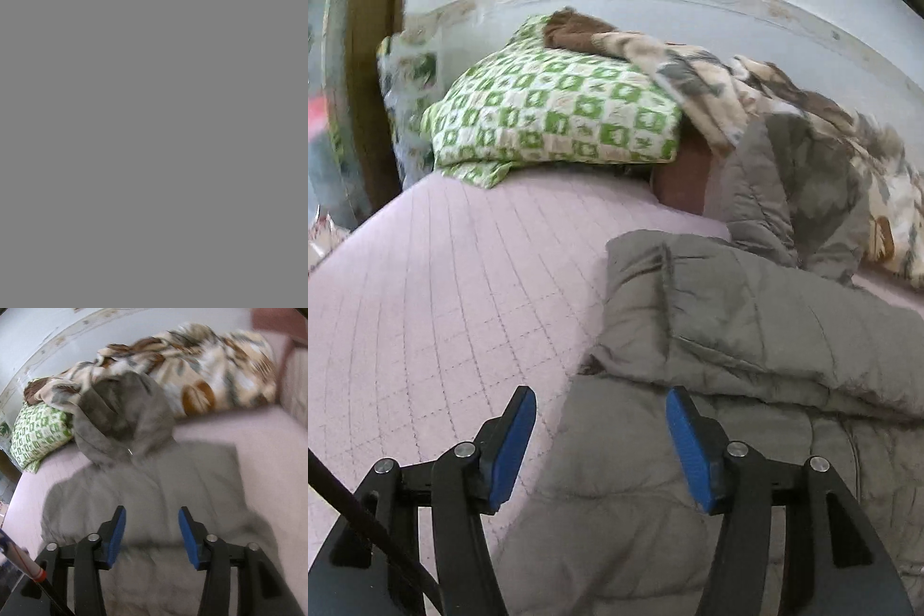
Prompt: quick check: the green-and-white checked pillow at 552,113 or the pink quilted bed at 452,294 closer to cam?
Response: the pink quilted bed

Prompt: Give me the range from the camera to the large grey-brown quilted hooded jacket at 760,341.
Response: 18.4 cm

Prompt: What depth does the camera see point 698,287 at?
Response: 20.0 cm

Prompt: distance camera point 462,466
Response: 6.2 cm

Prompt: distance from the green-and-white checked pillow at 552,113 to point 762,158?
Response: 32.3 cm

Prompt: Tell me how far into the scene point 665,345 sits, measured from the camera.
Response: 20.1 cm

Prompt: What's the distance between the large grey-brown quilted hooded jacket at 760,341 and the pink quilted bed at 452,294?
Response: 29.9 cm

Prompt: i need the depth for point 634,507
Response: 13.8 cm

